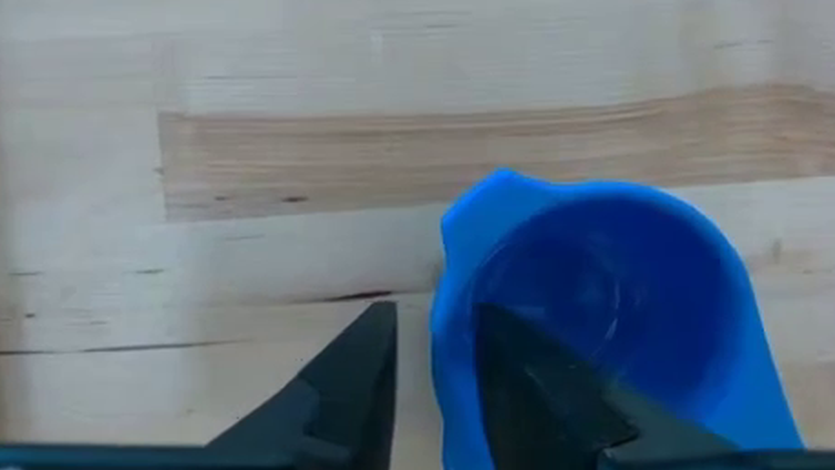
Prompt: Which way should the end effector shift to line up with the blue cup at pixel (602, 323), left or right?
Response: right

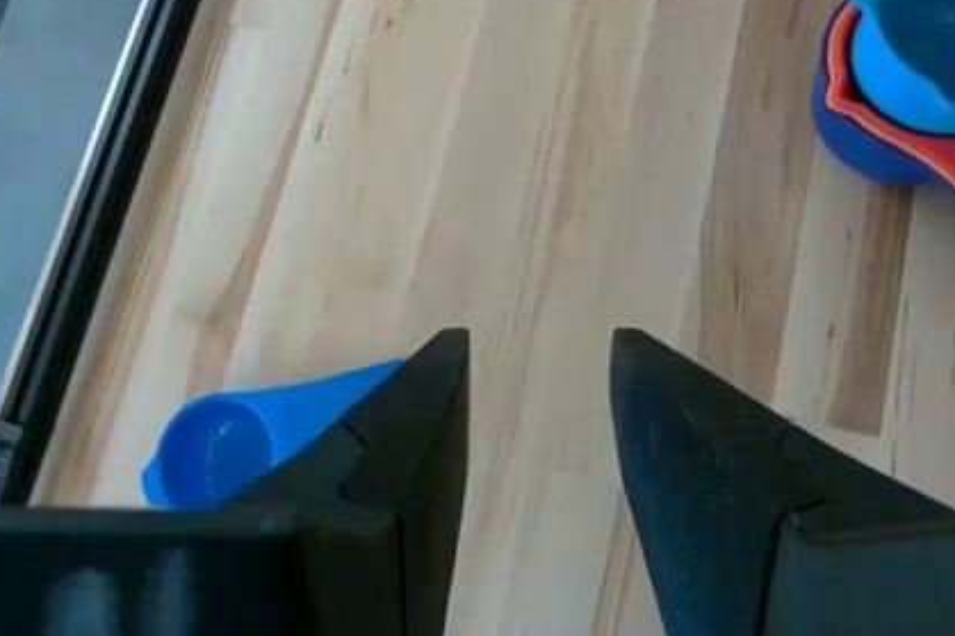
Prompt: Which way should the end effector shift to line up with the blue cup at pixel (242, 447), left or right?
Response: left

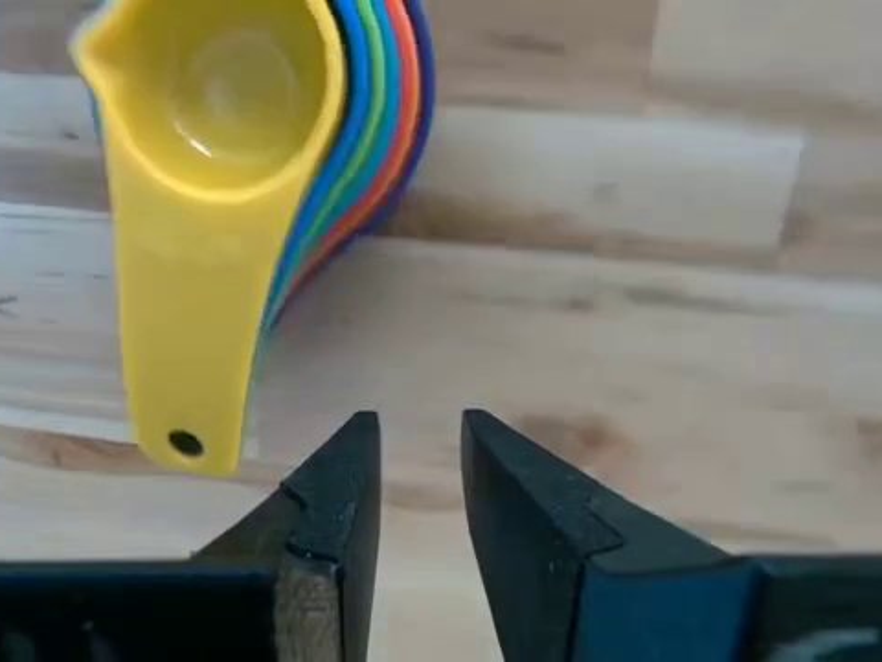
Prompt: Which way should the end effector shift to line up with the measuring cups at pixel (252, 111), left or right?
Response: left

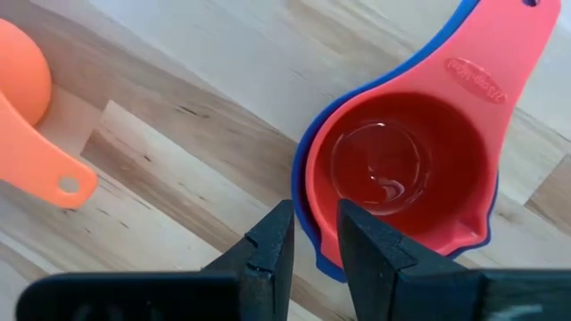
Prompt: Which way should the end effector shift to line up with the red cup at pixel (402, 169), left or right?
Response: right

